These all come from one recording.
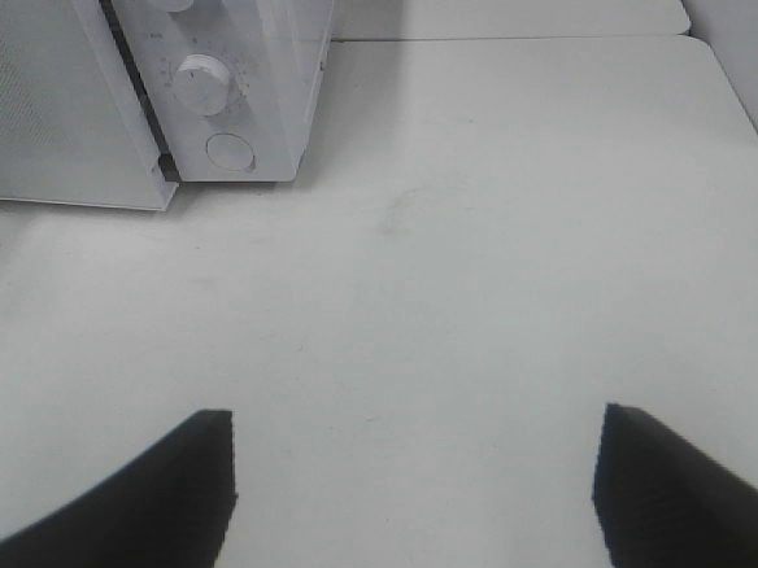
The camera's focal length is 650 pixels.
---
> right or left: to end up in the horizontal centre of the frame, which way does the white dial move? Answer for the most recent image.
right
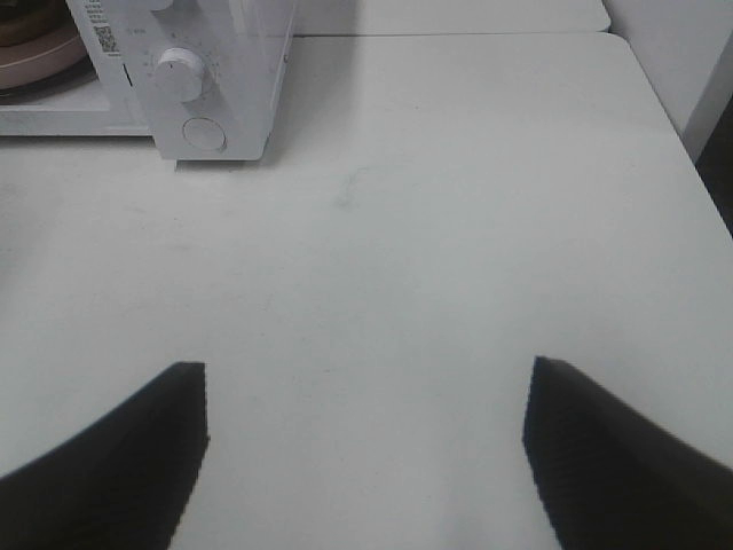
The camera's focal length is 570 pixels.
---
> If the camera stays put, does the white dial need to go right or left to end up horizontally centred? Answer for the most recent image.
right
